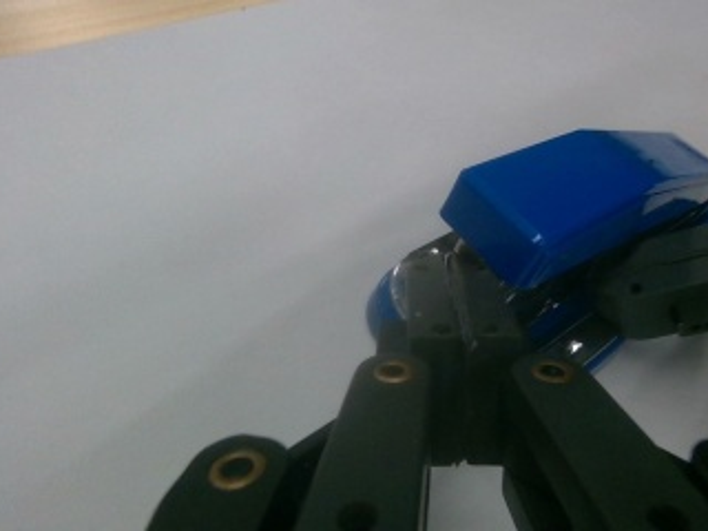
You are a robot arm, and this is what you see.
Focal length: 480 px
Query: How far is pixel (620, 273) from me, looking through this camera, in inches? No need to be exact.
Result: 4 inches.
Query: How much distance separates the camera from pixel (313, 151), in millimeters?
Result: Estimated at 184 millimeters.
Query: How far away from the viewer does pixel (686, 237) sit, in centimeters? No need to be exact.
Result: Around 10 centimeters.
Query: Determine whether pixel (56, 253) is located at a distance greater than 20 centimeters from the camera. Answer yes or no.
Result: No
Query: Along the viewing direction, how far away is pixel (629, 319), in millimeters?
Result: Roughly 106 millimeters from the viewpoint.
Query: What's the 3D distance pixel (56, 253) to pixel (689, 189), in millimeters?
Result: Approximately 176 millimeters.
